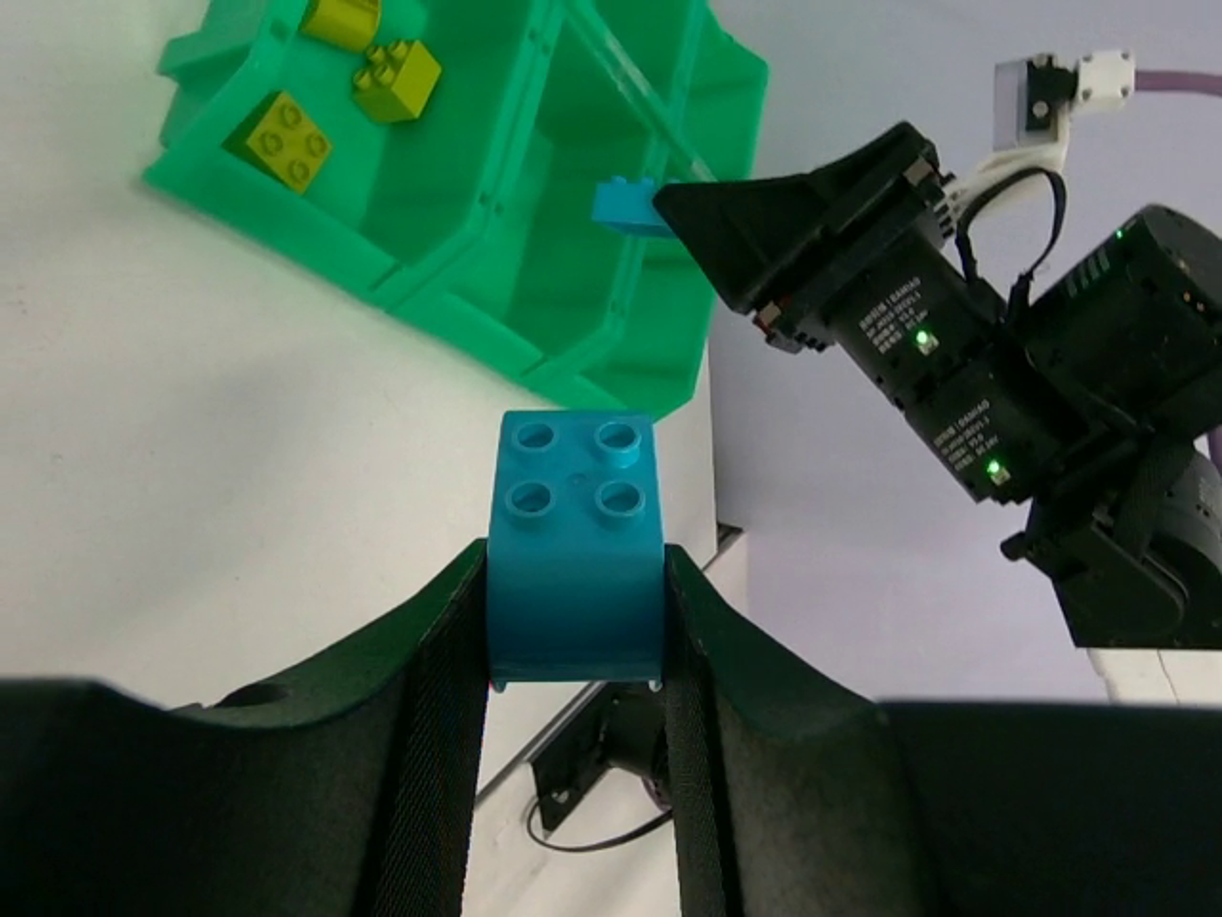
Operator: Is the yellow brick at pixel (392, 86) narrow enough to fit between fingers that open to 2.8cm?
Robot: No.
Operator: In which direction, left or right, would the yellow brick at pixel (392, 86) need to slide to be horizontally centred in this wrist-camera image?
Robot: Right.
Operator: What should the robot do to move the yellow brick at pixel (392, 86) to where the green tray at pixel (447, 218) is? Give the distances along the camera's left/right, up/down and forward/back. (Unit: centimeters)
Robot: Right: 2.7cm; down: 6.4cm; back: 0.2cm.
